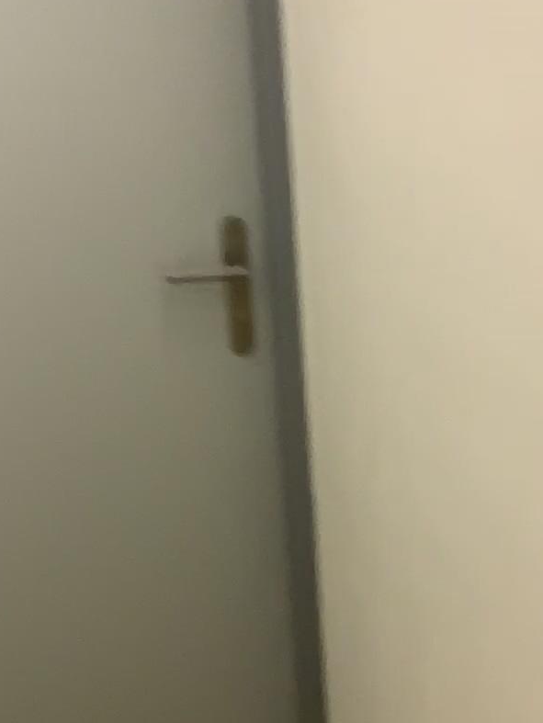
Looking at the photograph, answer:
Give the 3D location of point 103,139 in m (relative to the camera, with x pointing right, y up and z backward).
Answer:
(-0.26, 0.35, -2.31)

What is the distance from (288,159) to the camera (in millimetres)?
2204

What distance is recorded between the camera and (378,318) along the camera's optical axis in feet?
6.13

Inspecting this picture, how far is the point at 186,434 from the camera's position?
8.06 ft

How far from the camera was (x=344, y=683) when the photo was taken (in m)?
2.34

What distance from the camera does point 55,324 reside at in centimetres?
237

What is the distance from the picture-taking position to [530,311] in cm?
132

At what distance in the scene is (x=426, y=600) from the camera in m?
1.79

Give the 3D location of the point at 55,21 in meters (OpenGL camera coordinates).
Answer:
(-0.33, 0.52, -2.25)

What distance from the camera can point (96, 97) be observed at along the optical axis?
2.29m

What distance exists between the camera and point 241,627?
2564 millimetres
